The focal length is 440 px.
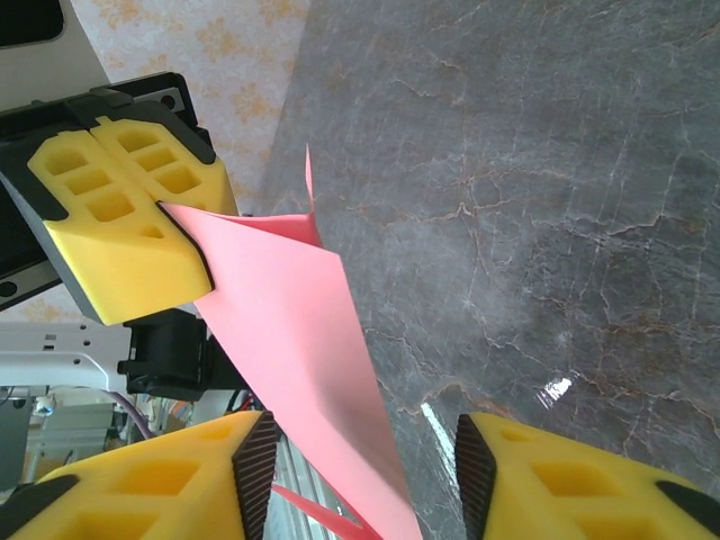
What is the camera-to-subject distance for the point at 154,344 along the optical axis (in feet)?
1.45

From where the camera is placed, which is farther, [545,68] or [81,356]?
[81,356]

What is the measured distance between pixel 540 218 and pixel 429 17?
18.5 cm

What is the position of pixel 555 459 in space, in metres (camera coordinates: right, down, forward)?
(0.030, 0.031, 0.070)

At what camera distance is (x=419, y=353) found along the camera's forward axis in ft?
0.86

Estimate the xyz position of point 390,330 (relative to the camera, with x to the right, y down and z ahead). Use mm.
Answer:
(17, 42, 292)

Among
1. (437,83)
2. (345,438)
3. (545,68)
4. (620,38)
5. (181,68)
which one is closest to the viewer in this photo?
(345,438)

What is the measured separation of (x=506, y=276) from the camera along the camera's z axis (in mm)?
208

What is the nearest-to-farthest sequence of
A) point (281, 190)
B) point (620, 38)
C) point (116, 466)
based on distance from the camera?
1. point (116, 466)
2. point (620, 38)
3. point (281, 190)

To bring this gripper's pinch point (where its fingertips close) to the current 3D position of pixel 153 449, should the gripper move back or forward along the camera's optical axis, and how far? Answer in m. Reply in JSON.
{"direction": "back", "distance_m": 0.021}

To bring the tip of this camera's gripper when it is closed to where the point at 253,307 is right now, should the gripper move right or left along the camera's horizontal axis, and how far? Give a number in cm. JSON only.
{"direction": "left", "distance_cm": 2.7}

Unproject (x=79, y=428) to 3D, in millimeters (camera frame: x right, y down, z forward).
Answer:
(-2478, 1405, 3782)

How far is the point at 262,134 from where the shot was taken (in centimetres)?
68.1

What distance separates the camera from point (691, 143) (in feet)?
0.47

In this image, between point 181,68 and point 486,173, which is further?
point 181,68

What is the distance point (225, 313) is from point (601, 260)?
0.451 feet

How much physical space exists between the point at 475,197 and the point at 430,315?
0.237 feet

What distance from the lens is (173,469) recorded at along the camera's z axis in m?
0.07

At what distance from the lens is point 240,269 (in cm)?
10.1

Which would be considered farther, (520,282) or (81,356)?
(81,356)

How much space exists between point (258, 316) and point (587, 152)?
0.486 feet

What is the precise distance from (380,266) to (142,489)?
25.3 centimetres

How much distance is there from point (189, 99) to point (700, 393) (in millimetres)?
212

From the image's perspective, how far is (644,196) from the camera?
6.12 inches

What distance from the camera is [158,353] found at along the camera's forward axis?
1.439 feet

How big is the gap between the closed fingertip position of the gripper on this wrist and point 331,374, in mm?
14

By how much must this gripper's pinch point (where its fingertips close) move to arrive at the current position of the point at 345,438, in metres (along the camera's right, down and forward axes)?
(-0.005, 0.006, 0.011)
